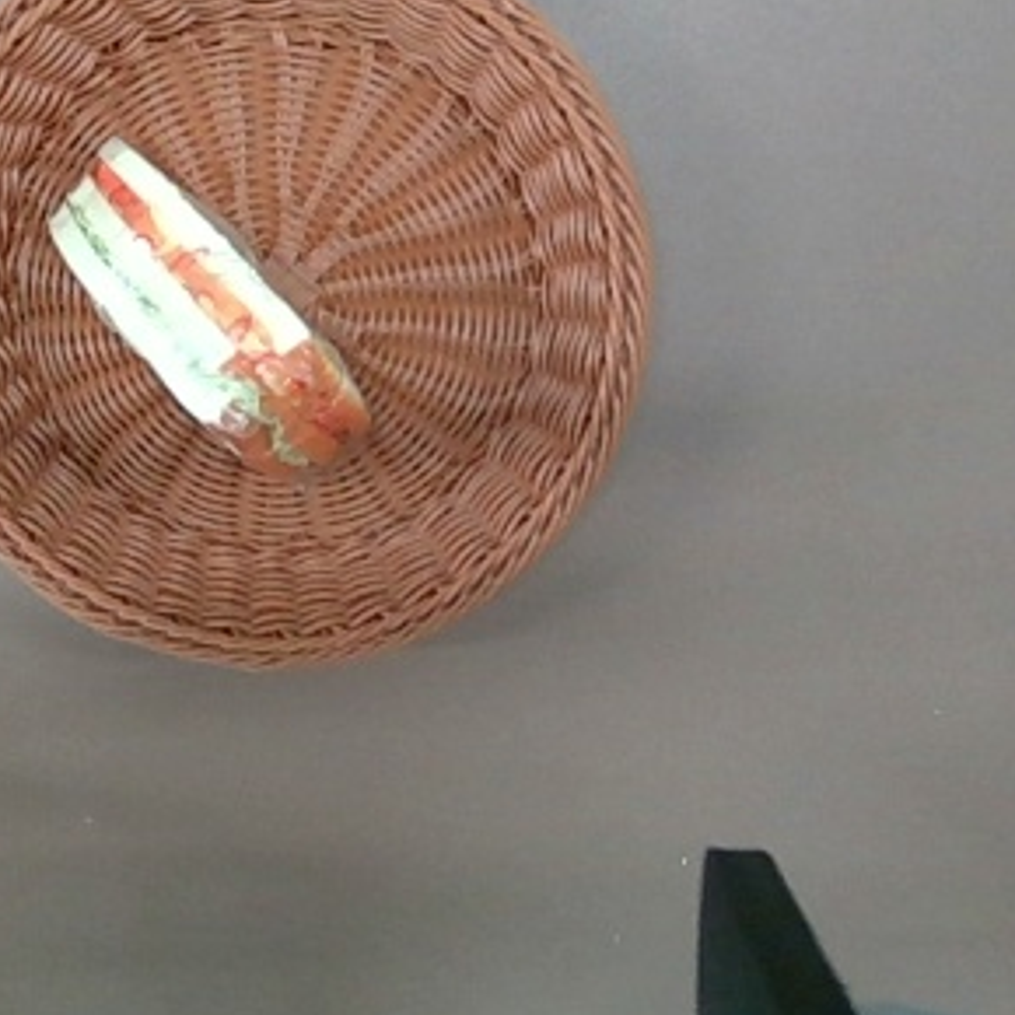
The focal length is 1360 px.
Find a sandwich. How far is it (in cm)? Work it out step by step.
Pixel: (204, 313)
Edges: (151, 363), (253, 267)
Apparent size = √((253 − 151)² + (363 − 267)²) = 140 px
True size ≈ 4.8 cm
Depth = focal length × true size ÷ apparent size = 1360 × 4.8 ÷ 140 = 46.6 cm
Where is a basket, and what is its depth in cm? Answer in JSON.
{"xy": [439, 106], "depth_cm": 54.4}
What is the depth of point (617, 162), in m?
0.51
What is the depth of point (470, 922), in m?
0.63
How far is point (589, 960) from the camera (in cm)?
63.8
